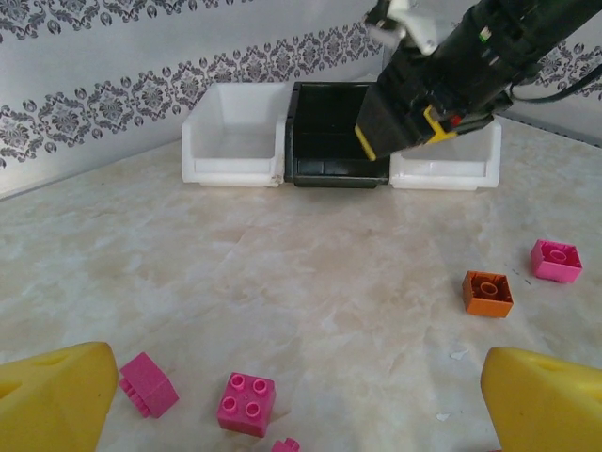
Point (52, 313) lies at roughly 32.8 cm from the camera.
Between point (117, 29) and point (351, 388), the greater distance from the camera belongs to point (117, 29).
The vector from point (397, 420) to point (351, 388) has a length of 3.7 cm.
